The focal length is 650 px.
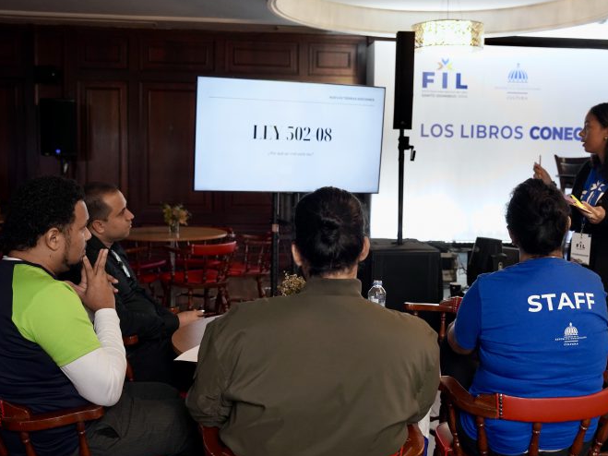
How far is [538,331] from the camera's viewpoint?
6.26 ft

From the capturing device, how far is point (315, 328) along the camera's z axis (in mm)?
1441

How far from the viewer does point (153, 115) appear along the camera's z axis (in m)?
8.32

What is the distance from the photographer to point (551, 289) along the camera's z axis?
6.32ft

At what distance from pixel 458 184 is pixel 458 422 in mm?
6342

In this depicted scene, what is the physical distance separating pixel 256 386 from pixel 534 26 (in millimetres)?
6729

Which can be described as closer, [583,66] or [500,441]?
[500,441]

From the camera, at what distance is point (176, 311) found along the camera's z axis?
126 inches

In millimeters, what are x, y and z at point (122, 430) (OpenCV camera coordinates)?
(-546, 609, 1978)

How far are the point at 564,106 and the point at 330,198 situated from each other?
7511 mm

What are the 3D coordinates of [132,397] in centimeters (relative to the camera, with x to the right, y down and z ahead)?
(-56, 55, 215)

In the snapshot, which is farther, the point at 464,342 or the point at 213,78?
the point at 213,78

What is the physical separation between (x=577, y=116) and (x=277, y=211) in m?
5.37

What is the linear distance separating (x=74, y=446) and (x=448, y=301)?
6.05 feet

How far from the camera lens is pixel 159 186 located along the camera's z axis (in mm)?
8409

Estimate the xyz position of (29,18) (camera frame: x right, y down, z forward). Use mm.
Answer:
(-3316, -2542, 7949)

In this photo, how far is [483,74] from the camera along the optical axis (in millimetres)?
8140

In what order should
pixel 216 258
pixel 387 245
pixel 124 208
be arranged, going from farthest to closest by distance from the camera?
pixel 216 258 > pixel 387 245 > pixel 124 208

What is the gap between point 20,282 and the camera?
178 centimetres

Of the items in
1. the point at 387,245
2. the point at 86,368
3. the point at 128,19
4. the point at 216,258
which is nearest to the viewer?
the point at 86,368

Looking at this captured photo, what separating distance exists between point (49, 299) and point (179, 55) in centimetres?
694

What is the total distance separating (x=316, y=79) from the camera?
8.31 metres

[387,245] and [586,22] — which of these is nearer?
[387,245]
